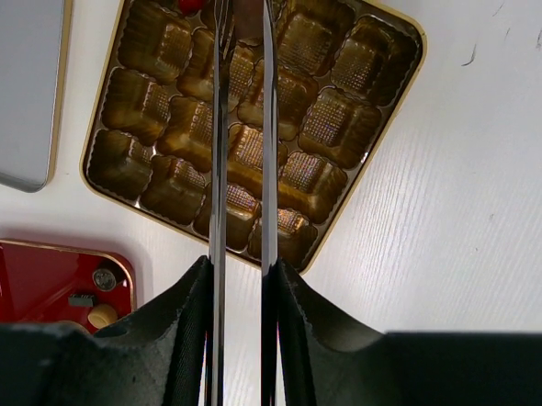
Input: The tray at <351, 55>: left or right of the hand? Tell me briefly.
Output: Should be right.
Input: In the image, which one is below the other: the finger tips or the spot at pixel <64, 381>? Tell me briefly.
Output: The spot at pixel <64, 381> appears below the finger tips in the image.
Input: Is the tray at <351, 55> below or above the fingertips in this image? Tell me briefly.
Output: The tray at <351, 55> appears above the fingertips in the image.
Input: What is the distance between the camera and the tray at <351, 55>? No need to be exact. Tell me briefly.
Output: Roughly 25 cm from the viewpoint.
